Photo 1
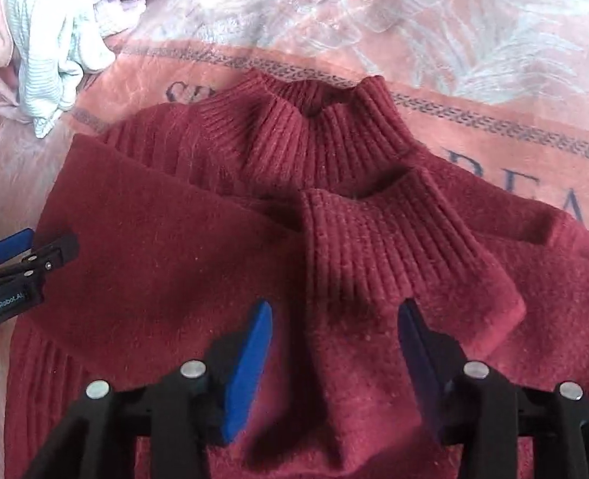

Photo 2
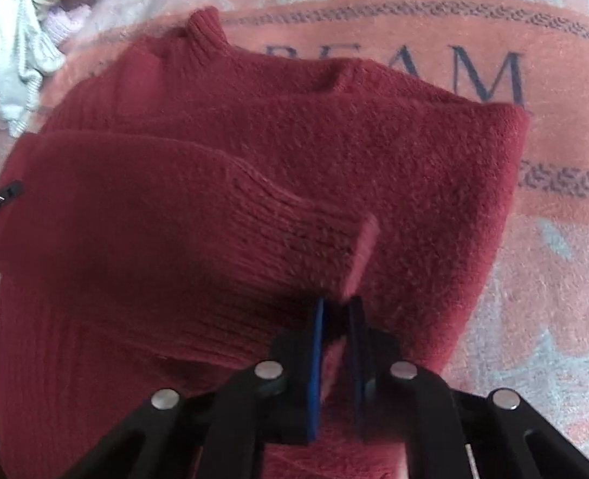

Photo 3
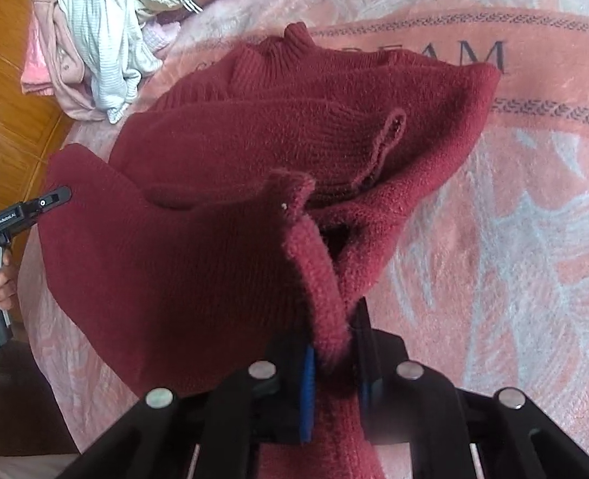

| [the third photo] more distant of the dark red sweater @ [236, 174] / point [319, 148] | The dark red sweater @ [236, 174] |
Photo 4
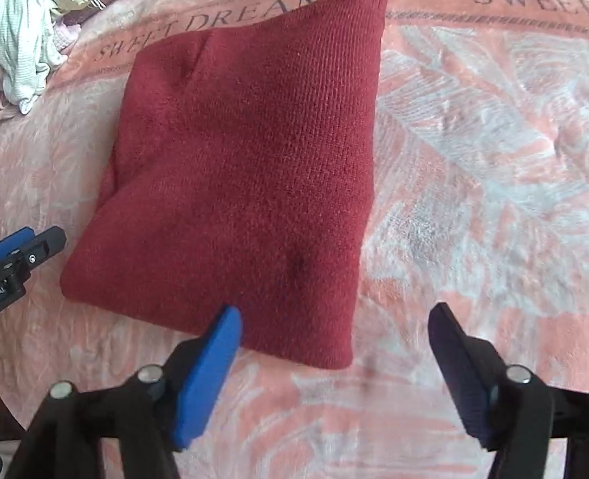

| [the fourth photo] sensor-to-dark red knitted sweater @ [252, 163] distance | 196 mm |
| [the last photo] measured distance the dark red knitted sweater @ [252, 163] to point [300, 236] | 53 mm |
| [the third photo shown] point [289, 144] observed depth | 254 mm |
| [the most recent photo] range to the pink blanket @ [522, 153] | 206 mm |
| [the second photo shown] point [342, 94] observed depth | 140 mm |
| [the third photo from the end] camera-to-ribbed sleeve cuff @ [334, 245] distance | 123 mm |
